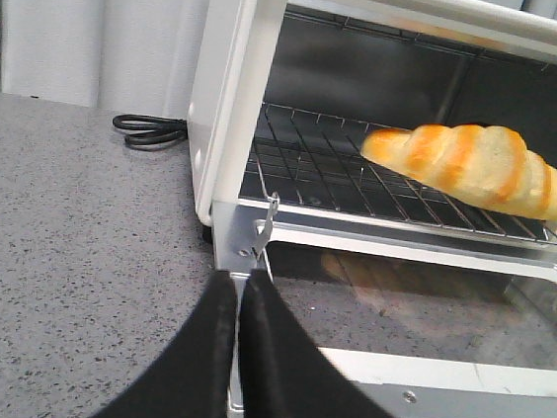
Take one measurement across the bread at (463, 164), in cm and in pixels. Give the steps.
Actual size ≈ 5.5 cm
Endpoints: (456, 197), (472, 124)
Size in pixels = sqrt((472 - 456)^2 + (197 - 124)^2) = 75 px
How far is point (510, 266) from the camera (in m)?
0.354
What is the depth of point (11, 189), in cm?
37.4
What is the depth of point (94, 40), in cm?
55.3
